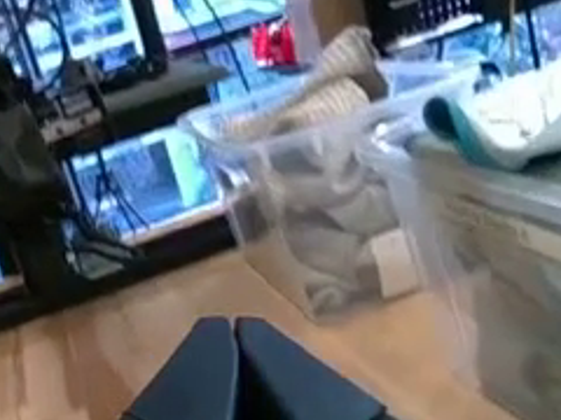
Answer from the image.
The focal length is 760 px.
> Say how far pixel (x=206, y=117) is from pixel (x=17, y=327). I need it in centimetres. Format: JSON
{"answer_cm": 28.0}
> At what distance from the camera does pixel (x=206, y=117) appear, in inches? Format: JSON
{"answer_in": 27.6}
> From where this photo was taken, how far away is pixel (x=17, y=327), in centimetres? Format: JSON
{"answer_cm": 72.4}
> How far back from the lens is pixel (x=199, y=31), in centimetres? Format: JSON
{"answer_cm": 359.3}
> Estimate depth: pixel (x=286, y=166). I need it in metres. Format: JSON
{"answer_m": 0.531}
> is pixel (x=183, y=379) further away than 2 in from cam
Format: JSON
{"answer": true}
